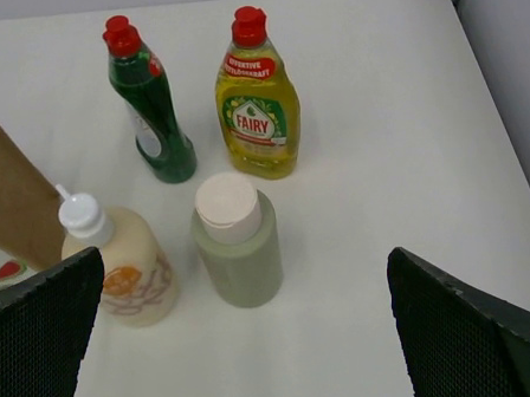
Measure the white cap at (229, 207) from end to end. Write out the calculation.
Actual size ≈ 5.4 cm
Edges: (215, 175), (245, 240)
Apparent size = √((245 − 215)² + (240 − 175)²) = 72 px
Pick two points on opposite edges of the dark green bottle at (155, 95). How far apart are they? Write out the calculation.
Actual size ≈ 4.2 cm
Edges: (128, 107), (170, 90)
Apparent size = √((170 − 128)² + (107 − 90)²) = 45 px
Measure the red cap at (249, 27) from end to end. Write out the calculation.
Actual size ≈ 3.2 cm
Edges: (249, 6), (249, 46)
Apparent size = 46 − 6 = 40 px
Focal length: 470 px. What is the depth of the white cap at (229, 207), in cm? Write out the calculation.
Distance from the camera = focal length × actual size ÷ apparent size = 470 × 5.4 ÷ 72 = 35.2 cm
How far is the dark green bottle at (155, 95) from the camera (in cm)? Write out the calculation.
Distance from the camera = focal length × actual size ÷ apparent size = 470 × 4.2 ÷ 45 = 43.9 cm
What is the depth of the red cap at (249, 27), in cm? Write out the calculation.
Distance from the camera = focal length × actual size ÷ apparent size = 470 × 3.2 ÷ 40 = 37.6 cm
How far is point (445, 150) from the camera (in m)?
0.539
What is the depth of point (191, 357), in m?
0.433
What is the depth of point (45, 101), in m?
0.638
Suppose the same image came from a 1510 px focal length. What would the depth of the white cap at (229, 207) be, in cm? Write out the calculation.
Distance from the camera = focal length × actual size ÷ apparent size = 1510 × 5.4 ÷ 72 = 113.3 cm
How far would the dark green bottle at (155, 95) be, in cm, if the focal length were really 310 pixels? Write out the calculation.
Distance from the camera = focal length × actual size ÷ apparent size = 310 × 4.2 ÷ 45 = 28.9 cm
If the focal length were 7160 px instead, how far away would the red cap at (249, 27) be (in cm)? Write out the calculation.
Distance from the camera = focal length × actual size ÷ apparent size = 7160 × 3.2 ÷ 40 = 572.8 cm
